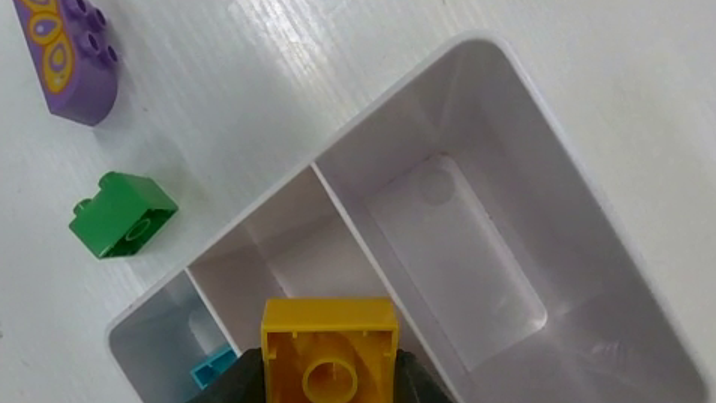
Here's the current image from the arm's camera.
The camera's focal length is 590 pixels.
### I'm wondering whether the green lego at (x=131, y=206) is less wide than 6 cm. (Y/N)
Y

### Is it the purple brick or the yellow lego at (x=327, y=346) that's closer to the camera?
the yellow lego

